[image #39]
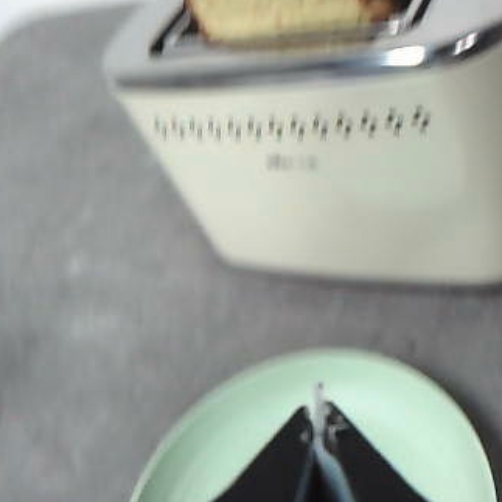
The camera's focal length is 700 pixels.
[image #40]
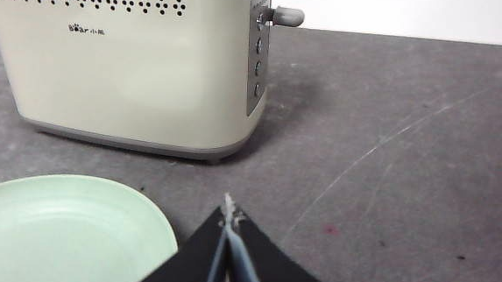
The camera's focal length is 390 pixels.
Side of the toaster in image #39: right.
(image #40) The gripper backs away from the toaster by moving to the right.
